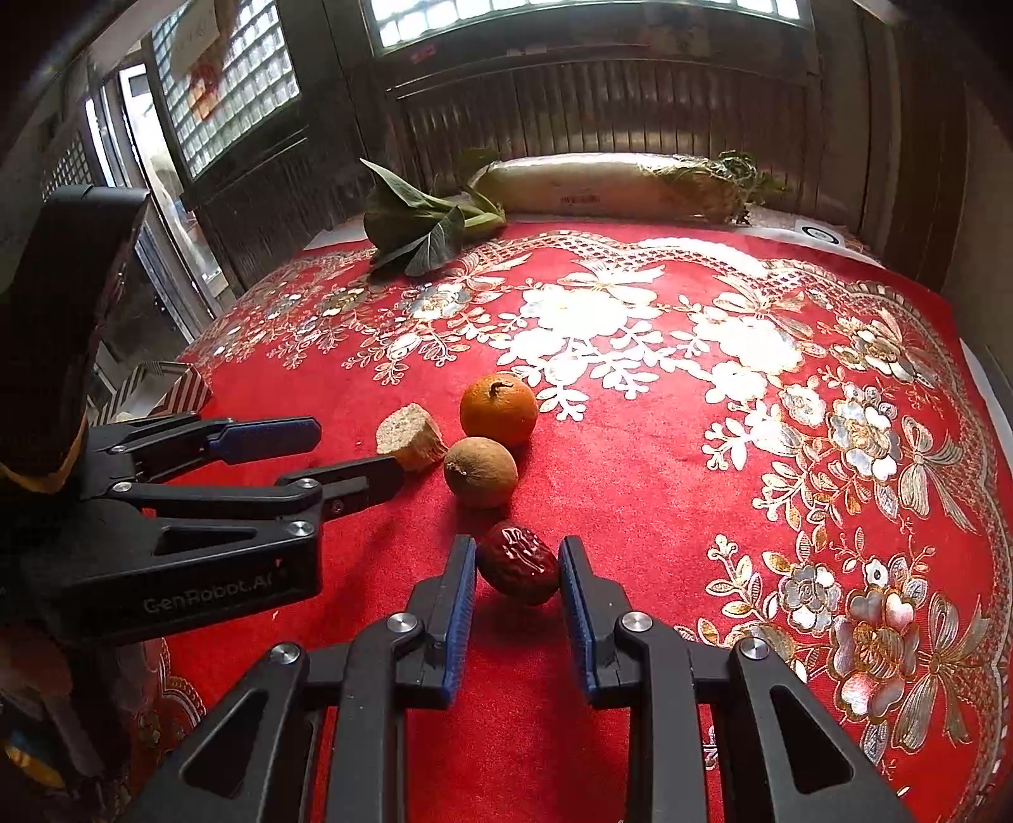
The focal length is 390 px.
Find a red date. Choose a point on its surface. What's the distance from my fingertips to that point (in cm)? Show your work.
Where the fingertips would meet: pixel (513, 557), depth ≈ 12.9 cm
Red date: pixel (515, 561), depth ≈ 10.9 cm
Forward = object depth - fingertip depth = 10.9 - 12.9 = -2.0 cm
Right of the fingertips ≈ 0.0 cm
Down from the fingertips ≈ -0.5 cm
Total distance = sqrt(forward^2 + right^2 + down^2) = sqrt((-2.0)^2 + 0.0^2 + (-0.5)^2) = 2.1 cm
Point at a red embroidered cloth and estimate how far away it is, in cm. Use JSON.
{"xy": [765, 441], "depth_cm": 14.4}
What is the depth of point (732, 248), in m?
0.252
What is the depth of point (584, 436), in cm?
16.6
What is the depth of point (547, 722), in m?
0.098
